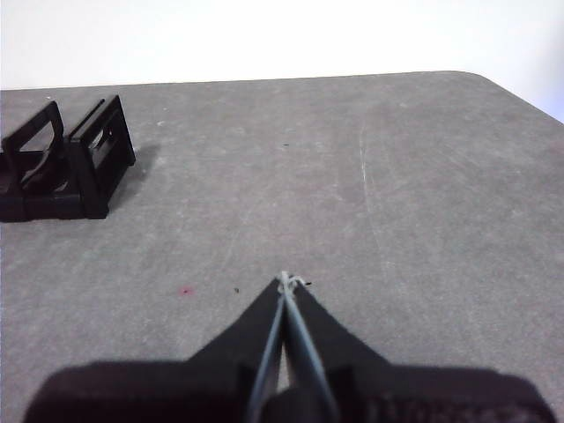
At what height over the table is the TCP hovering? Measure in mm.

113

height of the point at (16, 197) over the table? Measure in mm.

23

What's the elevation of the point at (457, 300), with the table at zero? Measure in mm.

0

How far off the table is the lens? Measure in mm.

210

